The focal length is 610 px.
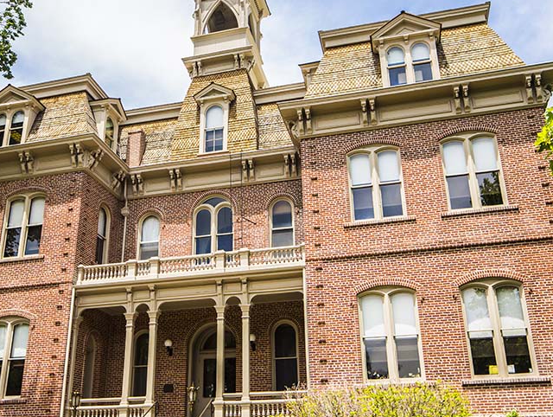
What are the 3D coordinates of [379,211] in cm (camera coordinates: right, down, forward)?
(303, 9, 1819)

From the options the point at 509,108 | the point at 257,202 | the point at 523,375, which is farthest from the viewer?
the point at 257,202

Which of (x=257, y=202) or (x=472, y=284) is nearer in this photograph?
(x=472, y=284)

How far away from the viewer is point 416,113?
742 inches

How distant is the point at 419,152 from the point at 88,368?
13.0 m

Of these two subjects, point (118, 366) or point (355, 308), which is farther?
point (118, 366)

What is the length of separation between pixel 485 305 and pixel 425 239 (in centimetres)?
238

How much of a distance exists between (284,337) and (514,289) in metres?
7.41

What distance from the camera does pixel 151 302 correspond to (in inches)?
761

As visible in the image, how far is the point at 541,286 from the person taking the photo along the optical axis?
16.2 m

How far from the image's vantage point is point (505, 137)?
1806 cm

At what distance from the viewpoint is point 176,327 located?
69.1ft

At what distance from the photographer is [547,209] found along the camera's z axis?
17.0m

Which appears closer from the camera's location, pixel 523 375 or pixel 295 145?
pixel 523 375

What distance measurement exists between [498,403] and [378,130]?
8443 millimetres

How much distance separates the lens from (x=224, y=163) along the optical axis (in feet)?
72.4

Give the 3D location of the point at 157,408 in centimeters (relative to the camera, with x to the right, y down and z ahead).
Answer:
(-396, 666, 1990)

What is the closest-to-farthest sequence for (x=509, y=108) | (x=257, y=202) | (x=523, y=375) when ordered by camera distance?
(x=523, y=375)
(x=509, y=108)
(x=257, y=202)

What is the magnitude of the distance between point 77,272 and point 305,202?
7.90 m

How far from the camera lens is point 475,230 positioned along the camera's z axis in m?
17.2

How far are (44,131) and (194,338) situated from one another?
9450 mm

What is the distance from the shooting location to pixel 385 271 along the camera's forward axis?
17334 millimetres

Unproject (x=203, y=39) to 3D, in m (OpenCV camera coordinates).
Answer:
(-3.19, -7.34, 26.48)
